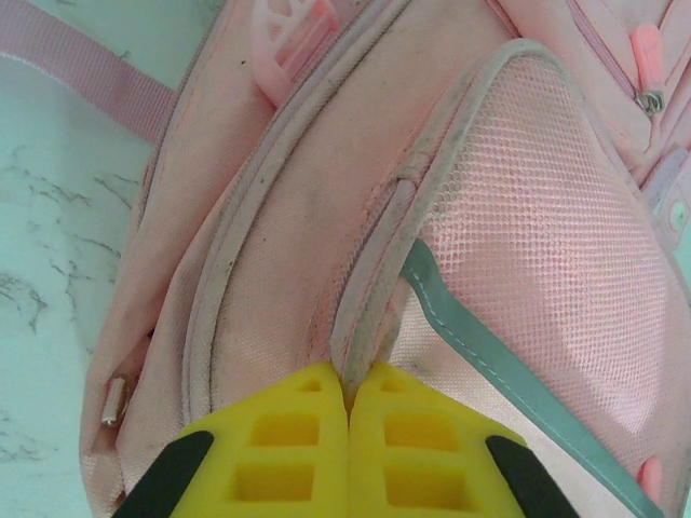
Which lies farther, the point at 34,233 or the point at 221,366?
the point at 34,233

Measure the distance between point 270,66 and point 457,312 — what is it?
9.4 cm

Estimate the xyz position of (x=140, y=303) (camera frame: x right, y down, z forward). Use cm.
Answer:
(-6.3, 1.4, 13.0)

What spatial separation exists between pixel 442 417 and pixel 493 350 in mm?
44

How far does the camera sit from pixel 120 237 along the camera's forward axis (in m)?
0.17

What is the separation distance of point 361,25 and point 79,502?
0.19 m

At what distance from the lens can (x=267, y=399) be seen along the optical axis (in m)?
0.07

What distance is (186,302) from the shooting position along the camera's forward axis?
4.80 inches

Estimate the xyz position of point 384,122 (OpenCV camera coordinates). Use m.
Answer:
(0.011, -0.035, 0.110)

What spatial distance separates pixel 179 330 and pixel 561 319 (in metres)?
0.11

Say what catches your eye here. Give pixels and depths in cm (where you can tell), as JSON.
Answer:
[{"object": "bag", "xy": [280, 217], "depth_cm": 11.0}, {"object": "mesh pocket", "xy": [540, 248]}]

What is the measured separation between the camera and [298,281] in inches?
4.26

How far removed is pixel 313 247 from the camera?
10.7 centimetres

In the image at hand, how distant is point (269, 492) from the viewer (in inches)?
2.39

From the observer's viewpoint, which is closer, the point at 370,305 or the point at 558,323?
the point at 370,305

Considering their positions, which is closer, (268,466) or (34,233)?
(268,466)

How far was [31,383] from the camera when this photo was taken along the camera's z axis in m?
0.15

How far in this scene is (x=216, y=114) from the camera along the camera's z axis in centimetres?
13.5
